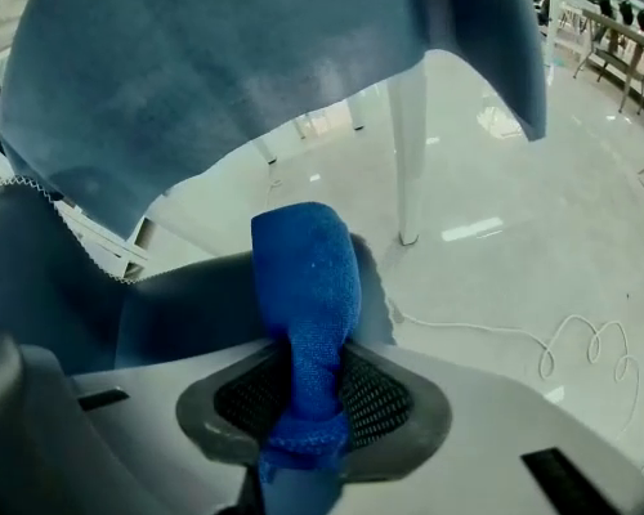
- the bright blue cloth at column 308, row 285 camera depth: 10.5 cm
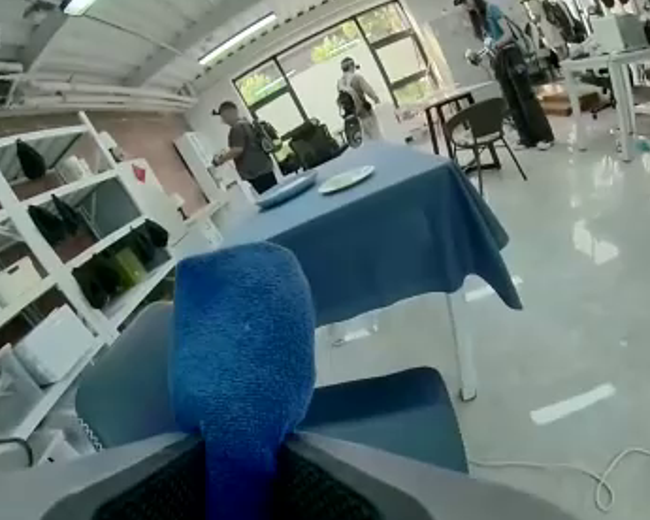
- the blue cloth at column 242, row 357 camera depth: 9.5 cm
